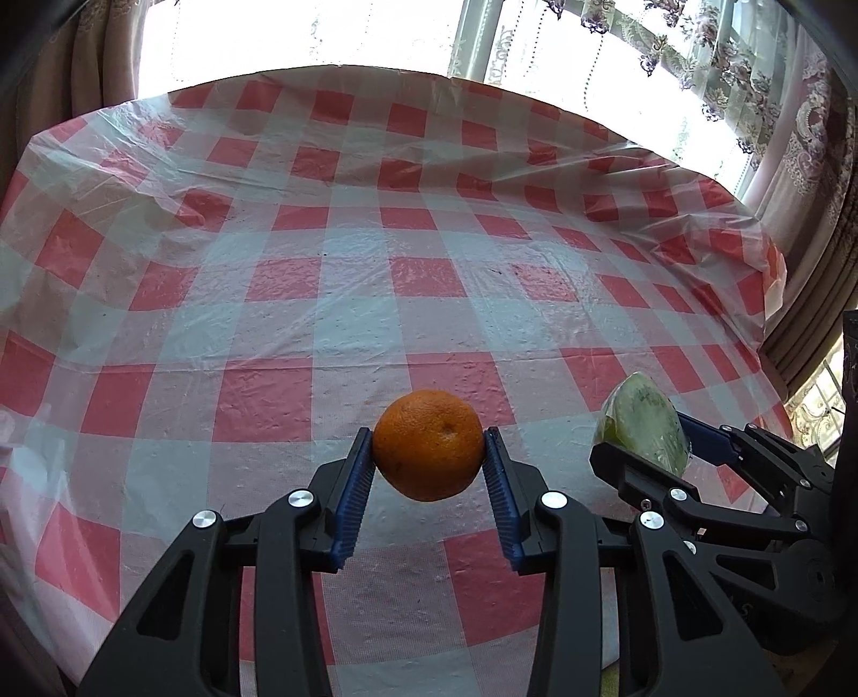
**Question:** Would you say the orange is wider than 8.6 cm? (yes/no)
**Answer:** no

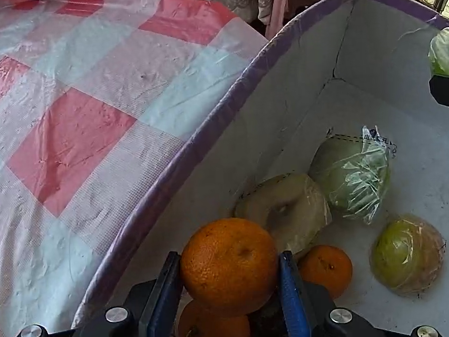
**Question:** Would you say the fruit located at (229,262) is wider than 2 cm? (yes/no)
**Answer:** yes

